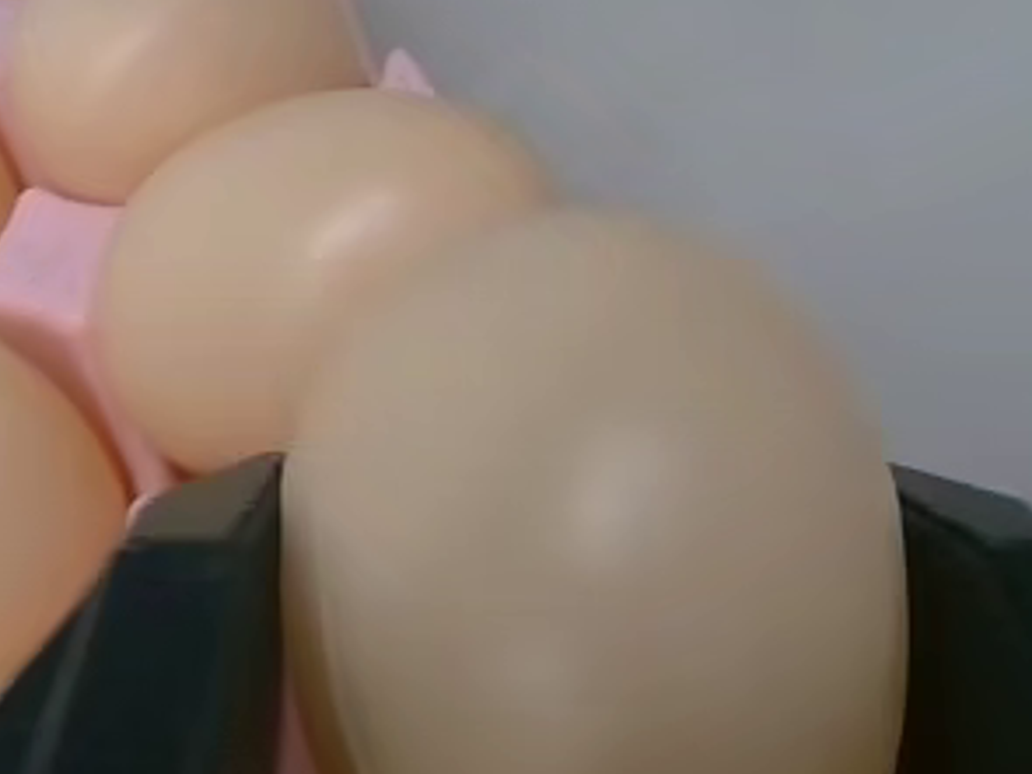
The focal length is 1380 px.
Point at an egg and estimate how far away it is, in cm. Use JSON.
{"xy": [599, 600], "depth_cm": 7.5}
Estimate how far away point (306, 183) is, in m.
0.125
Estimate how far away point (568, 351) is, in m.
0.081
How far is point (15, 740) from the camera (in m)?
0.069
